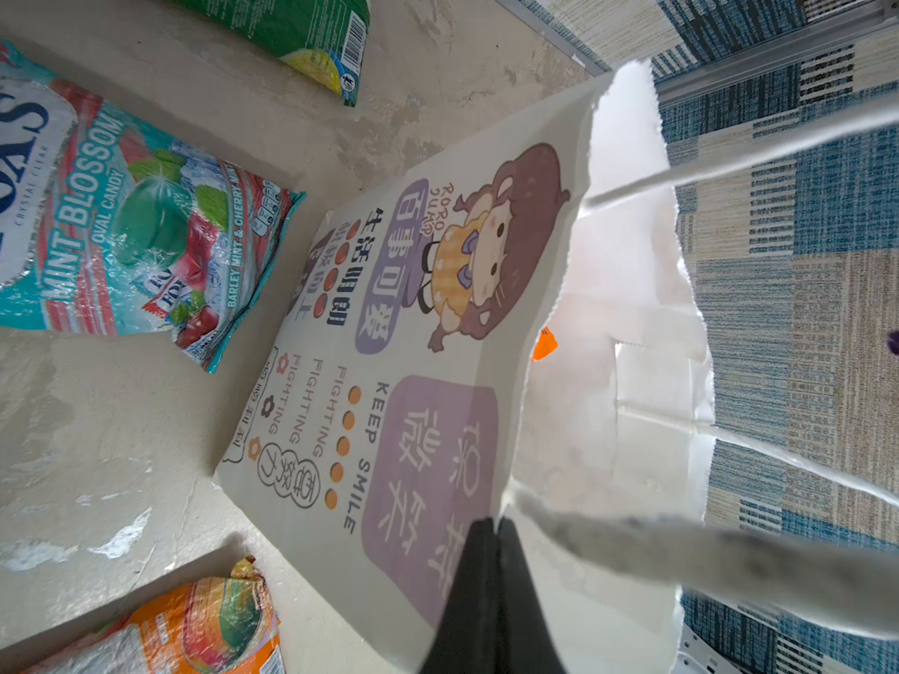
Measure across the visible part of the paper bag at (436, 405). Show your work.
Actual span: about 27.4 cm
Edge pixels: (242, 508), (686, 275)
Span in pixels = sqrt((686 - 242)^2 + (508 - 275)^2) = 501 px
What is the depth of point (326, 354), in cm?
19.8
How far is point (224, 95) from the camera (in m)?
0.26
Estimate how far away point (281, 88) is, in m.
0.29
